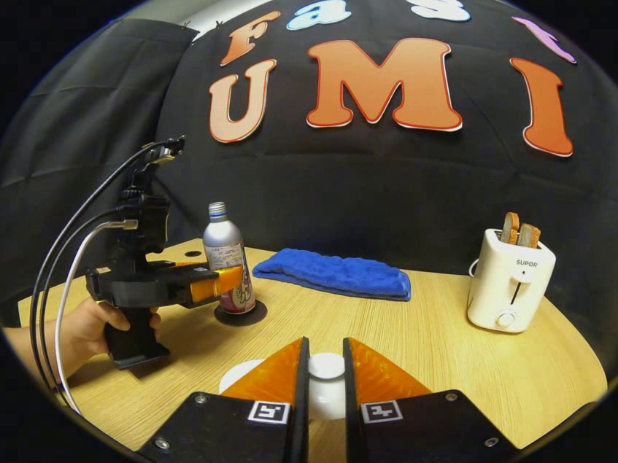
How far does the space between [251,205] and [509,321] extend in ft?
2.321

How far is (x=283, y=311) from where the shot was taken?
395 millimetres

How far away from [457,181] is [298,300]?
0.440m

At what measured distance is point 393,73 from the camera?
0.400m

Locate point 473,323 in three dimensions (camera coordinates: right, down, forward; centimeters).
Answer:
(27.8, 17.6, 29.3)

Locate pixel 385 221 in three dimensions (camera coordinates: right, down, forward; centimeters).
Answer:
(18.2, -2.9, 53.5)

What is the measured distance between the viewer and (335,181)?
0.560 meters

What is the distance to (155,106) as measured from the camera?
78.6cm

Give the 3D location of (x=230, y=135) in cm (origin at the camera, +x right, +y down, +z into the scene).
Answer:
(-25.6, -34.8, 66.2)

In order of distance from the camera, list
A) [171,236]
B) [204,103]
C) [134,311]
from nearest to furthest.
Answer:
[134,311] → [204,103] → [171,236]

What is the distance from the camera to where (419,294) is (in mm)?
435

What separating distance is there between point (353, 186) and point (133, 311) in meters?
0.515

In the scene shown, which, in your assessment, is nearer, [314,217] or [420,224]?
[420,224]

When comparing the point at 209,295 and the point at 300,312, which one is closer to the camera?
the point at 209,295

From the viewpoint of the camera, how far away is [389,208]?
51.9 centimetres

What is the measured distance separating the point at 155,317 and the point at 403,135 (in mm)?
578

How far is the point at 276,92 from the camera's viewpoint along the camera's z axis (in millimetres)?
551

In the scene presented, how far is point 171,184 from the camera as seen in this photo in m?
0.842

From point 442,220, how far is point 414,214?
70 mm

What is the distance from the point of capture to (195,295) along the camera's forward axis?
0.749ft

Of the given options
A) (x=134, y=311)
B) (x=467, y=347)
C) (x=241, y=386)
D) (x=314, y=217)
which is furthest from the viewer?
(x=314, y=217)

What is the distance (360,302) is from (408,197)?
28.4cm

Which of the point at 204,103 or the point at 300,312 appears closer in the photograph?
the point at 300,312
